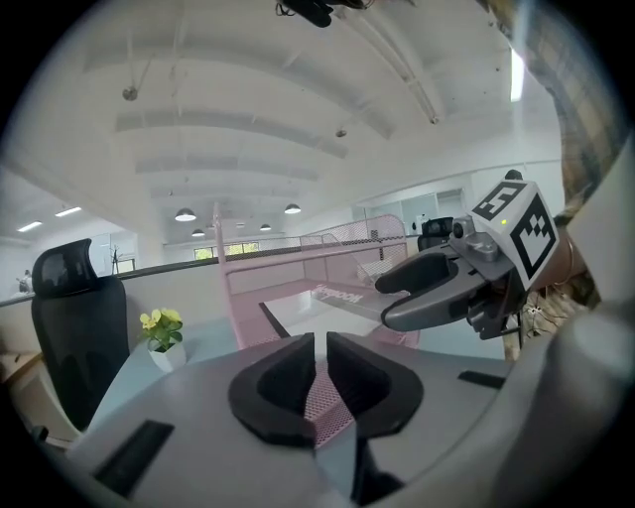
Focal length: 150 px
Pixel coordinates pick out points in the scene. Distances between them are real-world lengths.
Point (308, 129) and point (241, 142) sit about 1.55 meters from each other.
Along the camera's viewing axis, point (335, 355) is 0.09 meters out.
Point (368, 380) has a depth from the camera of 0.06 meters.
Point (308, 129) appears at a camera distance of 2.74 meters.
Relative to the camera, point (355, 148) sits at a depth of 3.44 meters.
